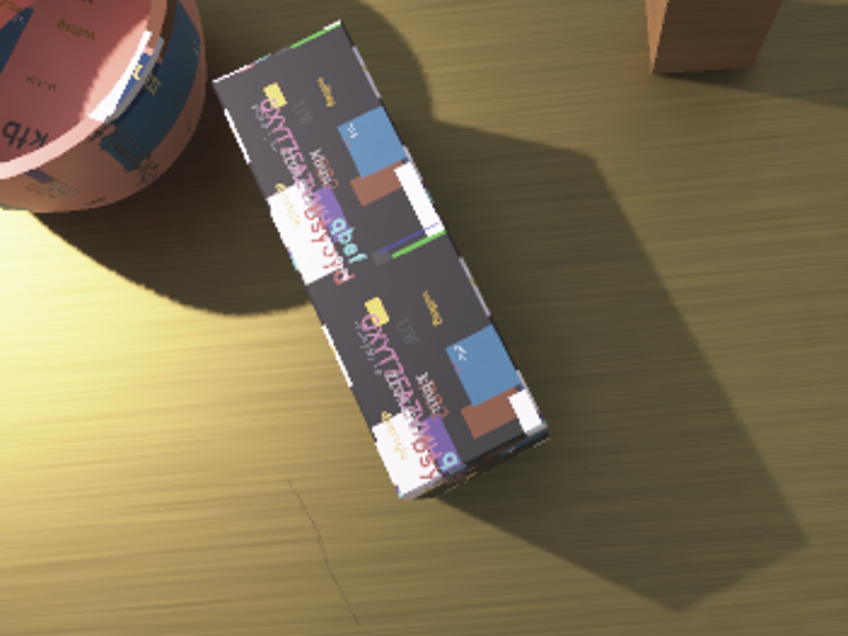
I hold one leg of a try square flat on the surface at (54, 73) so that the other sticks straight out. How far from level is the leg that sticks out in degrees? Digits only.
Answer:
90
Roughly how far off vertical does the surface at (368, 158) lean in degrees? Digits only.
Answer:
90
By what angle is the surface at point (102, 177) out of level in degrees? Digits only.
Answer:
80
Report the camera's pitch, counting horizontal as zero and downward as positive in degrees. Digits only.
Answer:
77
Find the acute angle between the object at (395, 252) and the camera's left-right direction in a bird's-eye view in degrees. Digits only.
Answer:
64
